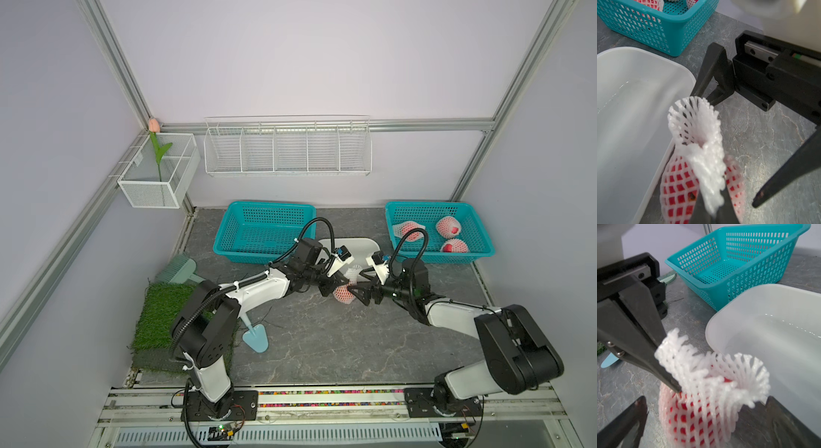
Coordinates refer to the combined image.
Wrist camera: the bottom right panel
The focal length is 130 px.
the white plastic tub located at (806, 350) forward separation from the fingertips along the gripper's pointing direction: 10.2 centimeters
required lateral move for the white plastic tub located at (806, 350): right
